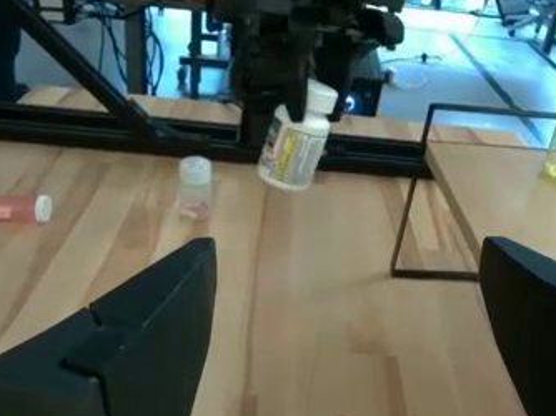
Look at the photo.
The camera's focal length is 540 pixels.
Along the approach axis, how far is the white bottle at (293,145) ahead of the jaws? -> About 13.5 inches along the axis.
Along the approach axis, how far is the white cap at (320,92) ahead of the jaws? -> About 14.1 inches along the axis.
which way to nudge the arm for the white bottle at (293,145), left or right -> Left for the white bottle at (293,145).
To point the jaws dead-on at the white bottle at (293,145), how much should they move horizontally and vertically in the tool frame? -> Move the gripper 1.0 inches to the left and 3.3 inches down.
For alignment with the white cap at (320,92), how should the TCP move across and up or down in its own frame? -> The in-plane displacement from the gripper axis to the white cap at (320,92) amounts to 0.2 inches to the left and 1.7 inches down.
